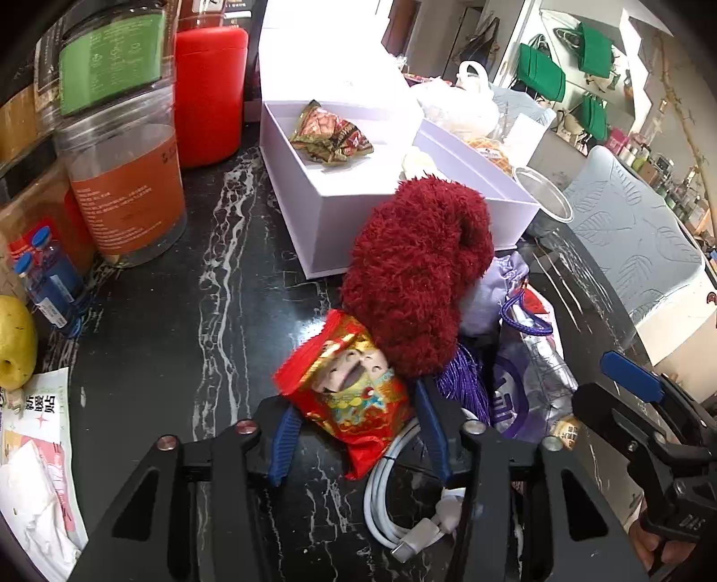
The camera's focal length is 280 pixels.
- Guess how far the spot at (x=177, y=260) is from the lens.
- 15.4cm
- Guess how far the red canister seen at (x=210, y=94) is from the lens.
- 17.2cm
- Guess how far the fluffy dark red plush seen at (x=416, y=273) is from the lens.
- 10.1cm
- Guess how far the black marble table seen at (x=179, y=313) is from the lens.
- 13.3cm
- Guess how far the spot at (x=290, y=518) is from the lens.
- 8.8cm
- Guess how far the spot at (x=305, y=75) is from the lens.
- 25.5cm
